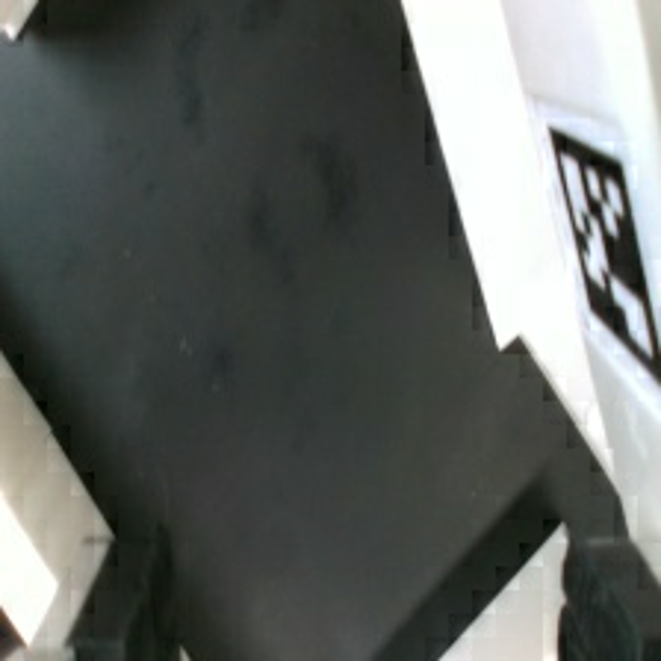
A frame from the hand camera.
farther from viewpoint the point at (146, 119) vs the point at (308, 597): The point at (308, 597)
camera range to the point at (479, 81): 16.8 cm
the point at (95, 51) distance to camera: 16.3 cm
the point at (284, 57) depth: 16.5 cm
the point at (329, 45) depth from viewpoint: 16.4 cm
